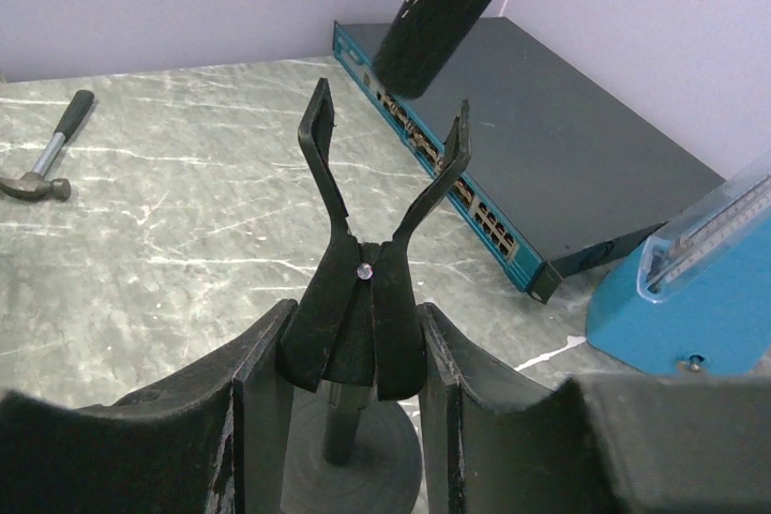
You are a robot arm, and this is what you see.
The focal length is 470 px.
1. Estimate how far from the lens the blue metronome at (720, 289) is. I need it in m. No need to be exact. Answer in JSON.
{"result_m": 0.31}
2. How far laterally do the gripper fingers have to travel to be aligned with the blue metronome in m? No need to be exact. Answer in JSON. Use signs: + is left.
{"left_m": -0.24}
